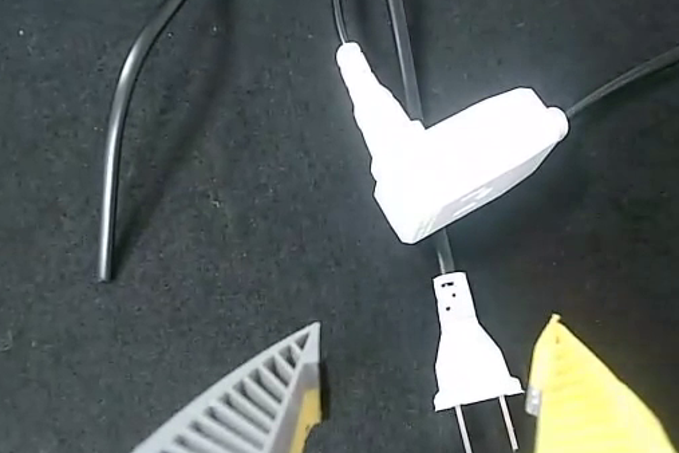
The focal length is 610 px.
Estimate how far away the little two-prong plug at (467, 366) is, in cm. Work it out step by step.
Real span ≈ 2.0 cm
Endpoints: (435, 366), (505, 366)
Span in pixels = 505 - 435 = 70 px
Distance from the camera = focal length * real span / span in pixels = 610 * 2.0 / 70 = 17.4 cm
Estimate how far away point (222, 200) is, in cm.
19.5
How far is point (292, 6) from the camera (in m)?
0.203
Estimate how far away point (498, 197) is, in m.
0.188
